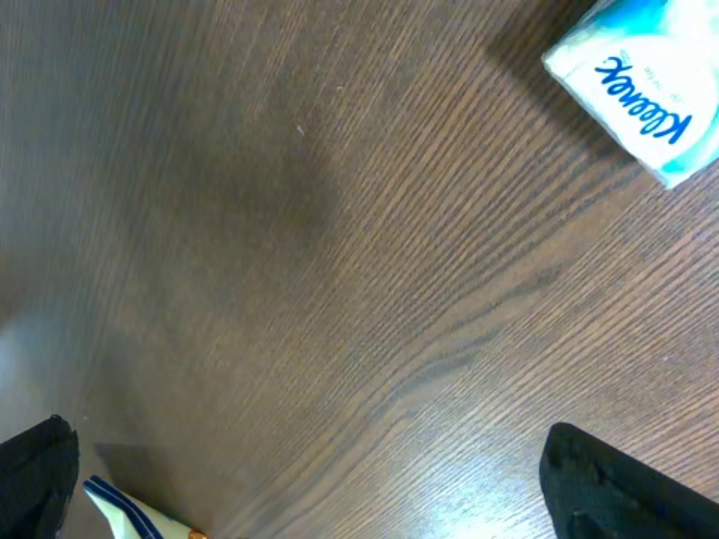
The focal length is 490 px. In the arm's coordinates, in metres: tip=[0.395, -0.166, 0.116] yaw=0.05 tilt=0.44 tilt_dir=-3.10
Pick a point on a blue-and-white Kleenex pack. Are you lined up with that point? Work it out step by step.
Blue-and-white Kleenex pack: at (673, 66)
Spot straight below the gripper: (438, 241)
Error right in the image ≈ 0.057 m
Error up in the image ≈ 0.067 m
Image right, in the arm's axes = (cos(yaw), sin(yaw)) = (cos(0.05), sin(0.05)) = (0.999, 0.050)
Image up, in the arm's axes = (-sin(yaw), cos(yaw)) = (-0.050, 0.999)
Move = error right × image right + error up × image up = 0.057 × (0.999, 0.050) + 0.067 × (-0.050, 0.999) = (0.054, 0.070) m
Target = tip + move = (0.395, -0.166) + (0.054, 0.070) = (0.449, -0.096) m
Distance to move = √(0.054² + 0.070²) = 0.088 m
Lined up (within 0.02 m)? 0.088 ≥ 0.02, so no
